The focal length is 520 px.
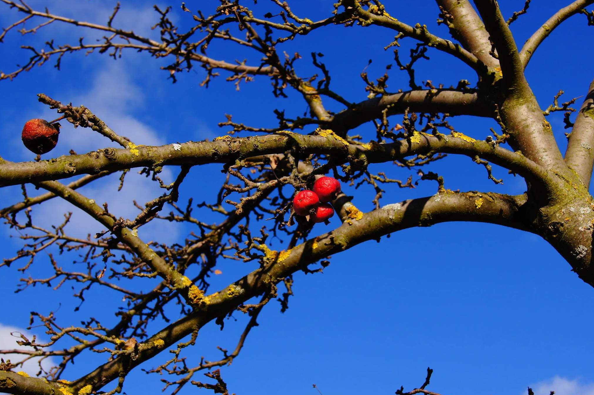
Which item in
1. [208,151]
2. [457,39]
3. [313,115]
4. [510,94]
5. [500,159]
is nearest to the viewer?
[208,151]

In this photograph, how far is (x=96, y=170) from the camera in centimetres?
231

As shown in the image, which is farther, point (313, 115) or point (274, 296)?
point (313, 115)

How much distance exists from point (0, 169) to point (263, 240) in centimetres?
160

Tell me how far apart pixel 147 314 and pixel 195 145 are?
2500 mm

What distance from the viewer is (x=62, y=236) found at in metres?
4.76

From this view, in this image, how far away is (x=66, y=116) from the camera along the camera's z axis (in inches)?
97.9

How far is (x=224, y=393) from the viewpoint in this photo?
3189 millimetres

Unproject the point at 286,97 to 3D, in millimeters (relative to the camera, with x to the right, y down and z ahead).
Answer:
(-99, -1002, 5276)

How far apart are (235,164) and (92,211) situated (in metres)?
1.49

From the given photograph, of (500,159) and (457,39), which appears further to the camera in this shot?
(457,39)

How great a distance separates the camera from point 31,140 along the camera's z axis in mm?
2549

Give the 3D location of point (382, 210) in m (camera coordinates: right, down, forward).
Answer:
(0.56, 0.09, 3.38)

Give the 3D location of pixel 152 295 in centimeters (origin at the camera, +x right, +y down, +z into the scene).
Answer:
(-124, 84, 451)

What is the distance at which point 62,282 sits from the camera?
465cm

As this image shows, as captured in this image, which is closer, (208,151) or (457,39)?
(208,151)

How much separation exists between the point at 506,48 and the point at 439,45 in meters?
0.53

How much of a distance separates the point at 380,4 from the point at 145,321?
3188 mm

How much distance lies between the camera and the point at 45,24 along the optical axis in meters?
5.47

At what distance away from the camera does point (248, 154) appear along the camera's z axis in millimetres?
2636

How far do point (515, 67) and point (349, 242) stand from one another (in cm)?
171

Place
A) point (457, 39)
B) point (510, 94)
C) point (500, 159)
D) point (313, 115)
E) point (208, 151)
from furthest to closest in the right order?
1. point (313, 115)
2. point (457, 39)
3. point (510, 94)
4. point (500, 159)
5. point (208, 151)

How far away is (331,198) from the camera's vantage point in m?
3.17
